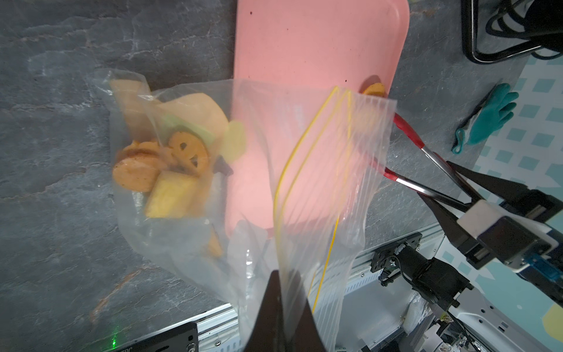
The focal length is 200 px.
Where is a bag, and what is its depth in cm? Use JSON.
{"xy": [247, 180], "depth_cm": 23.3}
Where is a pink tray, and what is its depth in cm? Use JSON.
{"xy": [315, 43], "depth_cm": 21.3}
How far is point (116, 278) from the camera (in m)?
0.212
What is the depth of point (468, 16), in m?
0.305
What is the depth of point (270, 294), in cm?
7.7
